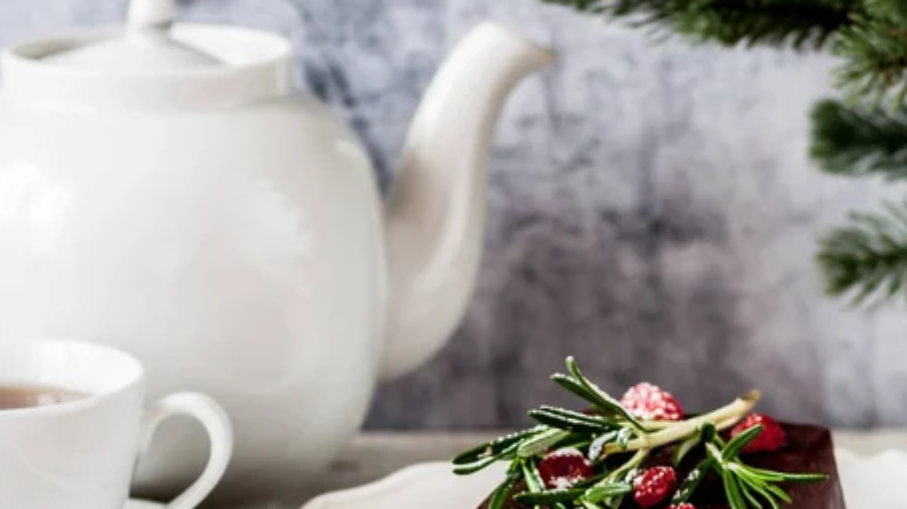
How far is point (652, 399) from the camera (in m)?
1.068
